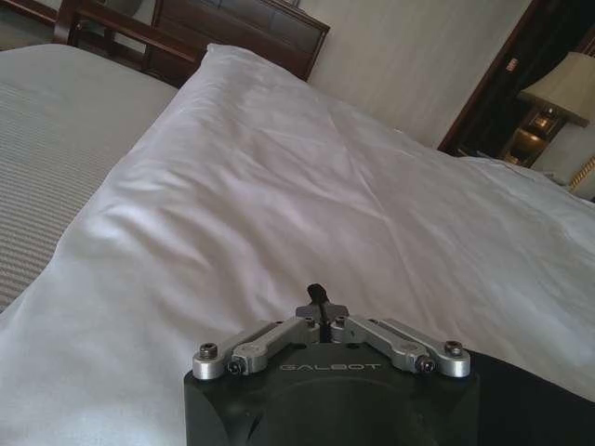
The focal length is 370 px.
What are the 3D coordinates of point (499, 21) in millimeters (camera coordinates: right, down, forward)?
(1746, -1801, 3168)

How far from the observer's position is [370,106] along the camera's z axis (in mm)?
3443

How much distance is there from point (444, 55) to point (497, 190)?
2.57 meters

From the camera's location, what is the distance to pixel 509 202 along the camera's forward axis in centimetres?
113.8

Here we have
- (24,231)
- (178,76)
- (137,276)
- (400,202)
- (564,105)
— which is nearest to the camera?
(137,276)

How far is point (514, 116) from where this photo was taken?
327.7 centimetres

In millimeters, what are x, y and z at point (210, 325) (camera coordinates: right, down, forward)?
(-54, 59, 222)

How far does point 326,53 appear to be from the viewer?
317.3 centimetres

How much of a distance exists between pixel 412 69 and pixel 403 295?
3438 mm

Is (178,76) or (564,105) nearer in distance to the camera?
(564,105)

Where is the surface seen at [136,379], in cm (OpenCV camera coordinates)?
(-7.9, 7.3, 17.6)

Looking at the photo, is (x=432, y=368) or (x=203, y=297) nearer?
(x=432, y=368)

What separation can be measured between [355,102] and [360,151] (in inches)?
112.14

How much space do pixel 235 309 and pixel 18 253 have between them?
340 mm

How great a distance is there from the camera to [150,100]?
1.06 m

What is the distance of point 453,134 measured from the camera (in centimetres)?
354.7

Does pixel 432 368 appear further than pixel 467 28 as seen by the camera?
No

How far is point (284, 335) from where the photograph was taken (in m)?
0.16

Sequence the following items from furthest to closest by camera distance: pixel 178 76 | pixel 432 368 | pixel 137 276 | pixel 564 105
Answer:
pixel 178 76, pixel 564 105, pixel 137 276, pixel 432 368

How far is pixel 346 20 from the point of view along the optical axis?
306.2 centimetres

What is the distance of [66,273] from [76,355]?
7.6 centimetres

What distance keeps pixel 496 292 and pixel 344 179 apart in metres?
0.27

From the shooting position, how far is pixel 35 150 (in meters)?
0.61
